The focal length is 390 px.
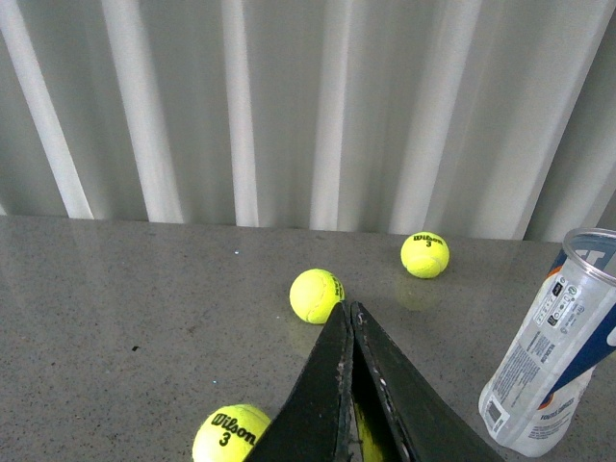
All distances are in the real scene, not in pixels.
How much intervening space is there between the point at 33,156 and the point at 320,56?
51.5cm

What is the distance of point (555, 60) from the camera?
53.1 cm

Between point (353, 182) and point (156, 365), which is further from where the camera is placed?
point (353, 182)

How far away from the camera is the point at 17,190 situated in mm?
688

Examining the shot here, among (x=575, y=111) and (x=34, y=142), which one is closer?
(x=575, y=111)

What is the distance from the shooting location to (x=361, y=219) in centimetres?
69.6

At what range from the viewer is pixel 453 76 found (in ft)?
1.787

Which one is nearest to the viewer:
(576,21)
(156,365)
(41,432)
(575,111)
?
(41,432)

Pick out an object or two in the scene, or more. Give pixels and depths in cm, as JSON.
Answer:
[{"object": "tennis can", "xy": [552, 362], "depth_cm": 28.8}, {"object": "grey counter", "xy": [115, 309], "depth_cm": 49.0}]

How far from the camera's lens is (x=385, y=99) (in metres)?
0.583

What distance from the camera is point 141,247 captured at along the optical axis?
2.004ft

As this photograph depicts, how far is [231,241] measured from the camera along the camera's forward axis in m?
0.641

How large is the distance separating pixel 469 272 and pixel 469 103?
260 millimetres

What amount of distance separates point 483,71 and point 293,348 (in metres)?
0.472

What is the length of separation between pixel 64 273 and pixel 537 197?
75.3cm

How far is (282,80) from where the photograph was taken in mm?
569

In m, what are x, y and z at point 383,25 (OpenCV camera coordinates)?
(0.104, -0.290, 0.523)

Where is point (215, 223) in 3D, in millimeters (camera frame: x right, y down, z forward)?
(-174, -24, 722)
